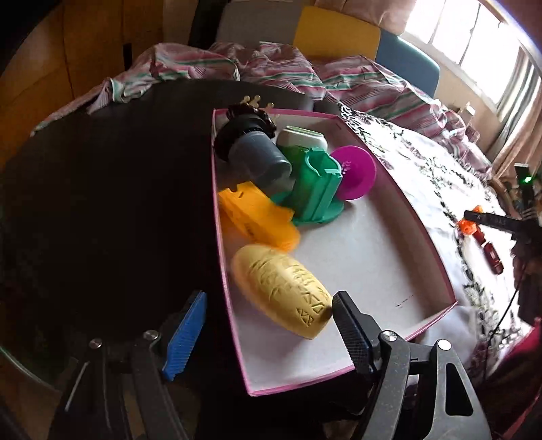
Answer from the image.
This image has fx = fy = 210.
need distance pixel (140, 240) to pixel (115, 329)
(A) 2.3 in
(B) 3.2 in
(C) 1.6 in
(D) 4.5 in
(B)

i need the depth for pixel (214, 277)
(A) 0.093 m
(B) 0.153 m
(B)

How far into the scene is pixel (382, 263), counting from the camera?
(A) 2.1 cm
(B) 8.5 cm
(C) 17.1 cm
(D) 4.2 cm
(C)

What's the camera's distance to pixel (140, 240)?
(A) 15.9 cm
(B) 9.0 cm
(A)

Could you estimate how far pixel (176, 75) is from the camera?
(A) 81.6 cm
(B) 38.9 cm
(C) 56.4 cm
(B)

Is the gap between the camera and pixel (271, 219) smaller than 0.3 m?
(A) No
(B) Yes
(B)

